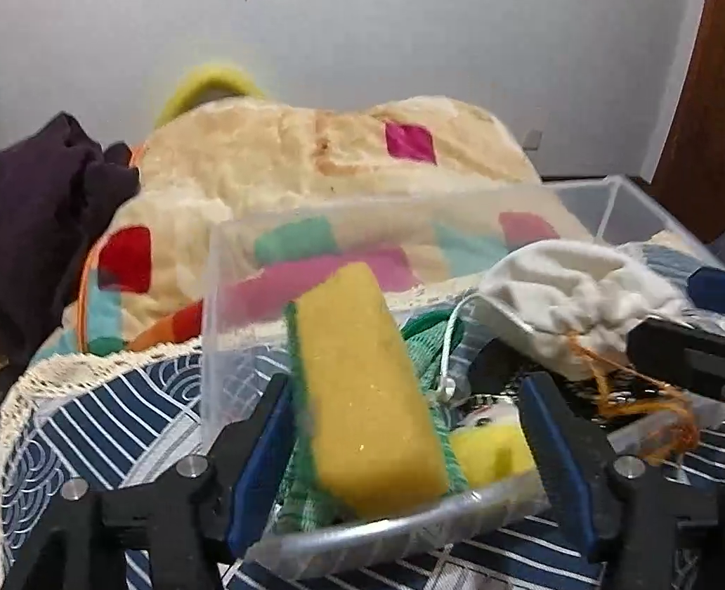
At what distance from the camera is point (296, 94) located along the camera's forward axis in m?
1.316

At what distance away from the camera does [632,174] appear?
197.9 centimetres

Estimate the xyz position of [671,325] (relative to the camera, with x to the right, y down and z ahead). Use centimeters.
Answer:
(9.1, 1.0, 10.4)

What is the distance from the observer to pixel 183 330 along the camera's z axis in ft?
1.109

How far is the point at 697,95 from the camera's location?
1.479m

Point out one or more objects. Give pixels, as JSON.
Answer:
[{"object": "dark purple garment", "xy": [26, 226]}, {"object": "clear plastic bin", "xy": [356, 233]}]

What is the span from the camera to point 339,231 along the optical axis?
22.3 centimetres

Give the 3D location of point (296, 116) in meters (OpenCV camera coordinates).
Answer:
(-0.111, -0.283, 0.647)

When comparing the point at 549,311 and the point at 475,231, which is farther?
the point at 475,231

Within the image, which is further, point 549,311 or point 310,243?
point 310,243

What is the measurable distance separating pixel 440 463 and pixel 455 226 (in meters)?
0.162

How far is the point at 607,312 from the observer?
0.458 feet

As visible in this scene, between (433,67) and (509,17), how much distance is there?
36.1cm

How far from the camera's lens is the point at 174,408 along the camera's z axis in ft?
0.702

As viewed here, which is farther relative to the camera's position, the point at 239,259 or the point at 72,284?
the point at 72,284

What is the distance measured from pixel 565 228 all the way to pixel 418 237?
0.106 m

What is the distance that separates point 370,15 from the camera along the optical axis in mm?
1188

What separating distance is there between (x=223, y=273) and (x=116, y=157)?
22.78 inches
